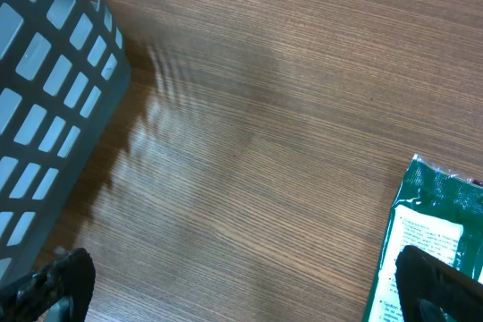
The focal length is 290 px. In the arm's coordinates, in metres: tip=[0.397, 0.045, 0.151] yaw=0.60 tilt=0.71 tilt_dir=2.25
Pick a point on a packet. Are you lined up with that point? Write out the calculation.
Packet: at (458, 217)
Spot straight below the gripper: (256, 247)
Gap right in the image ≈ 0.164 m
Gap up in the image ≈ 0.024 m
Image right, in the arm's axes = (cos(yaw), sin(yaw)) = (cos(0.60), sin(0.60)) = (0.825, 0.565)
Image up, in the arm's axes = (-sin(yaw), cos(yaw)) = (-0.565, 0.825)
Move = gap right × image right + gap up × image up = 0.164 × (0.825, 0.565) + 0.024 × (-0.565, 0.825) = (0.122, 0.112) m
Target = tip + move = (0.397, 0.045) + (0.122, 0.112) = (0.519, 0.157) m
Distance to move = √(0.122² + 0.112²) = 0.166 m
Lined up (within 0.02 m)? 0.166 ≥ 0.02, so no
